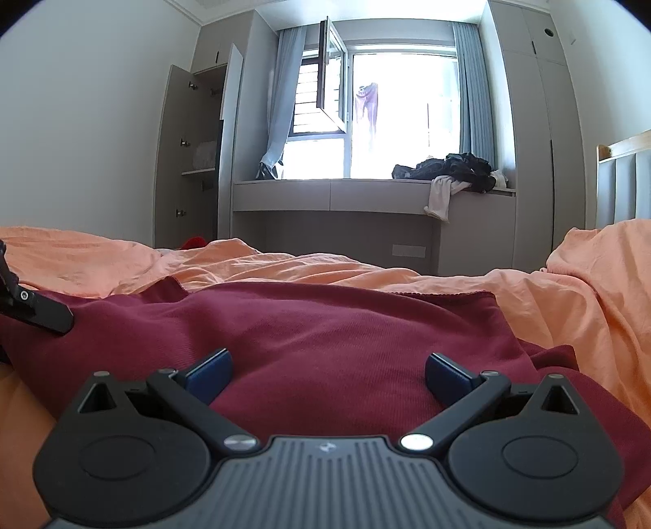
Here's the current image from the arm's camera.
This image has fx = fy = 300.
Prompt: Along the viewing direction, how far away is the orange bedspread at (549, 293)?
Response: 294 mm

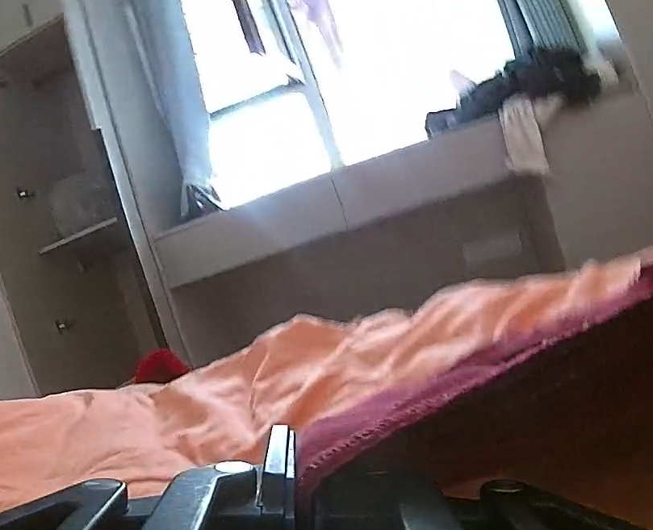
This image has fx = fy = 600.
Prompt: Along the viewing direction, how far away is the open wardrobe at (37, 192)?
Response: 2371 mm

